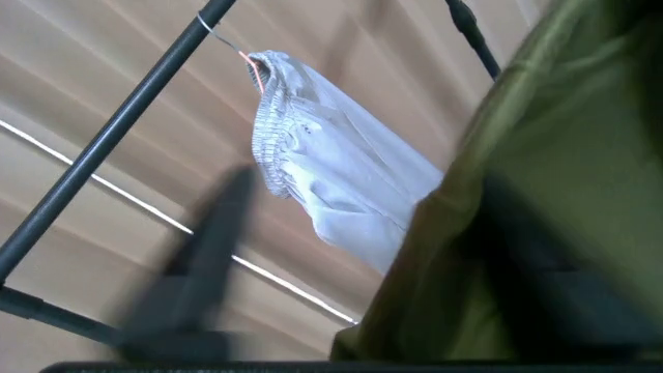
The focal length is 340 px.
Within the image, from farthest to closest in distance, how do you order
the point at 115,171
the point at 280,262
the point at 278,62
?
1. the point at 280,262
2. the point at 115,171
3. the point at 278,62

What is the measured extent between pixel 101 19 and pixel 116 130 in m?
0.314

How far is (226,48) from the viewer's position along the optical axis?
693 mm

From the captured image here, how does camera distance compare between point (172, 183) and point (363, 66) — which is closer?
point (172, 183)

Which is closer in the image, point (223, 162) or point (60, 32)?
point (60, 32)

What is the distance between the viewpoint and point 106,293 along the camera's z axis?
665 mm

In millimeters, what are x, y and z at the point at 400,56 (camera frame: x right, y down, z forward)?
(200, -362, 928)

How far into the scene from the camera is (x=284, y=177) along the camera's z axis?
1.219 feet

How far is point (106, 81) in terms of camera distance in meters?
0.605

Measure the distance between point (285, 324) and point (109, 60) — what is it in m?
0.709

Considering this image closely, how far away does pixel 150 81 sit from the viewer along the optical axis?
410mm

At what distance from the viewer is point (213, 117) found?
706 mm

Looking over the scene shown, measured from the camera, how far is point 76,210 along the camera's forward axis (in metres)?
0.621

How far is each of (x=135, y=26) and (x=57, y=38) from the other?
0.395 ft

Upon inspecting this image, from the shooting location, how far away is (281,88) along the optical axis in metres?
0.442

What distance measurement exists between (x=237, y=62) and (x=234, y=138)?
157 millimetres

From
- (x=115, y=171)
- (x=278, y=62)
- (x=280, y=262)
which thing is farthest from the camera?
(x=280, y=262)

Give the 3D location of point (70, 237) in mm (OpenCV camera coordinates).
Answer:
(-483, 93, 633)

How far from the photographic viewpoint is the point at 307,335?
3.043 feet

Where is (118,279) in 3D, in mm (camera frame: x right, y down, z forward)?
(-422, 184, 681)

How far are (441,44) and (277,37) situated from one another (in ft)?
1.650

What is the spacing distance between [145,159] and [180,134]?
0.083 meters

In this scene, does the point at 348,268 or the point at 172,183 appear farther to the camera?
the point at 348,268
